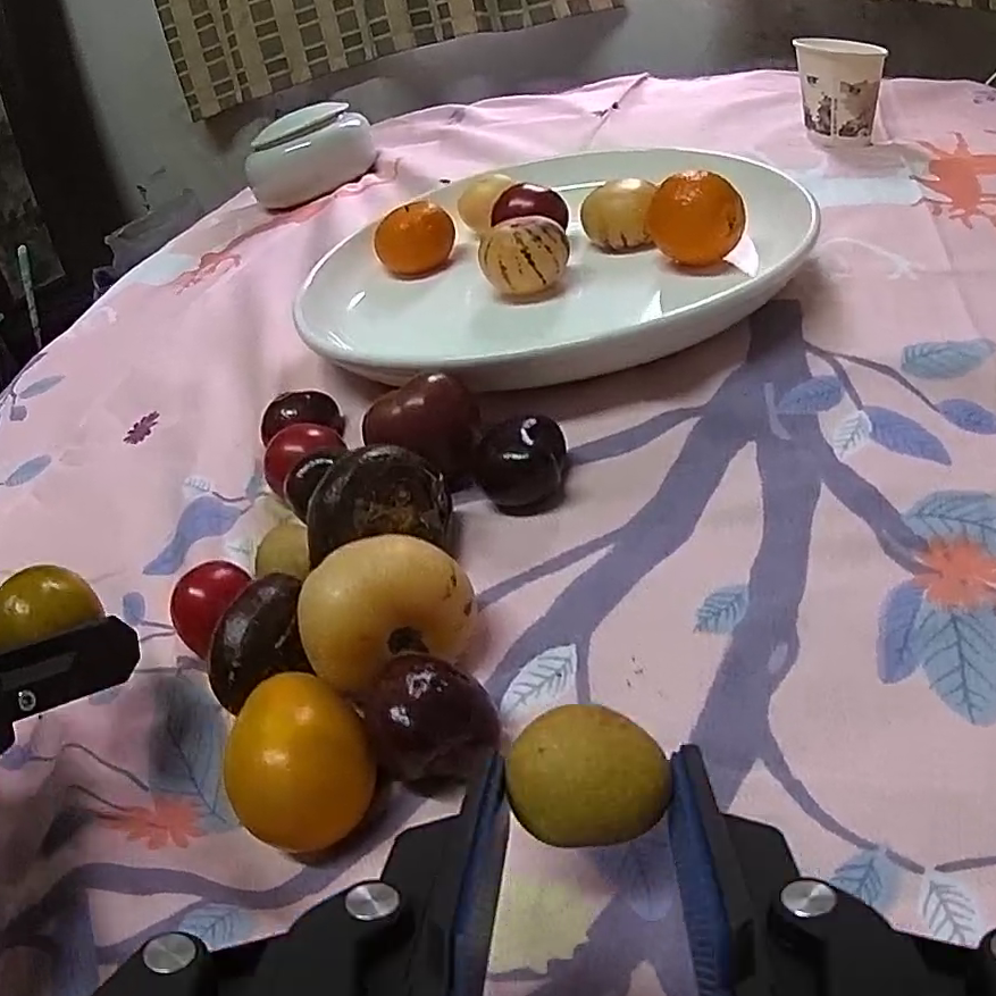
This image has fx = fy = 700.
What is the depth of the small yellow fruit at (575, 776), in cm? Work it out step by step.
Real span ≈ 2.7 cm
Opposite edges: (506, 779), (670, 772)
Span in the image = sqrt((670 - 506)^2 + (779 - 772)^2) = 164 px
Depth = focal length * real span / span in the image = 700 * 2.7 / 164 = 11.5 cm
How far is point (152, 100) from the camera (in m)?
1.083
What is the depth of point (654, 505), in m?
0.214
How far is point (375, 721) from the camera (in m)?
0.151
